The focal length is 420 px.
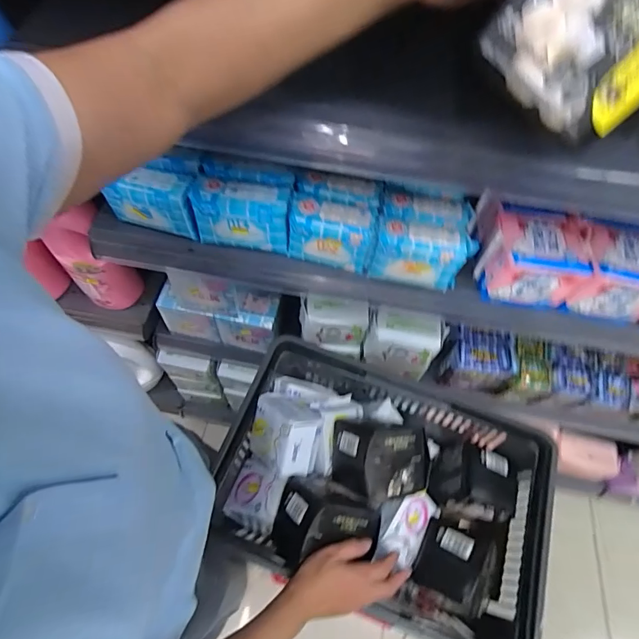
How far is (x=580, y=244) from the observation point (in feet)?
1.712

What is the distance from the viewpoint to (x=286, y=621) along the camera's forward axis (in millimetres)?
441

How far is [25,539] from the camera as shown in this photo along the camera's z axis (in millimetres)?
199

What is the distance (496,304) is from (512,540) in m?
0.350

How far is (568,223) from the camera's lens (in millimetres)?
537

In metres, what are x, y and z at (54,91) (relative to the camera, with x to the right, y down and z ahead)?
(-0.157, -0.135, 0.248)

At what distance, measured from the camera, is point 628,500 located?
1094 mm

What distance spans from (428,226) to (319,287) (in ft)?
0.580

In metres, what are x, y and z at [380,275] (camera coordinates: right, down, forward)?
(0.083, -0.059, 0.567)

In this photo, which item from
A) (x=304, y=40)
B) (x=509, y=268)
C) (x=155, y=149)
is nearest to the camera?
(x=304, y=40)

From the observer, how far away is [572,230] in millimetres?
532

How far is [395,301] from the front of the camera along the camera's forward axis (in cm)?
60.0

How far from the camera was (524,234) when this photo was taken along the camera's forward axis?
518 millimetres

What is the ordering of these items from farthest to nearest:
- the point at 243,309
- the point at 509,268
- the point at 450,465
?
the point at 243,309
the point at 450,465
the point at 509,268

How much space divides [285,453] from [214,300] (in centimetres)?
29.7

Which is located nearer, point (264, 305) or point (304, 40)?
point (304, 40)

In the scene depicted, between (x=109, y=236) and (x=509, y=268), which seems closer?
(x=509, y=268)

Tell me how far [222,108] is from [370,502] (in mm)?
484

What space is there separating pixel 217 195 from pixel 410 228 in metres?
0.246

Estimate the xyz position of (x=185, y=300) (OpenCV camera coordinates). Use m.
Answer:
(-0.242, -0.035, 0.754)

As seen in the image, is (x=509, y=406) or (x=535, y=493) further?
(x=509, y=406)

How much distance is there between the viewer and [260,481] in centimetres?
62.8

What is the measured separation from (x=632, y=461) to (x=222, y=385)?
102.4 cm
